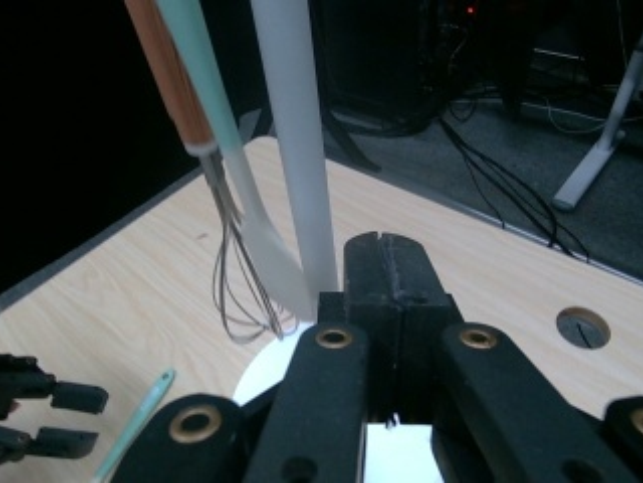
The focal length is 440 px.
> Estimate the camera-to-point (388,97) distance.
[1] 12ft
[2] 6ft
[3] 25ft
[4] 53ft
2
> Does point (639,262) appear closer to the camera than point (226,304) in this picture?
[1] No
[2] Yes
1
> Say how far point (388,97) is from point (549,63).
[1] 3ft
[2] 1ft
1
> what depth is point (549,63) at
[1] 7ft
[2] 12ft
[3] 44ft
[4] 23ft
1
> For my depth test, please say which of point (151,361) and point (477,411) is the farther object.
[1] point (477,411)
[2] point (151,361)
2
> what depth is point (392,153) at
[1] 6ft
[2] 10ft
1
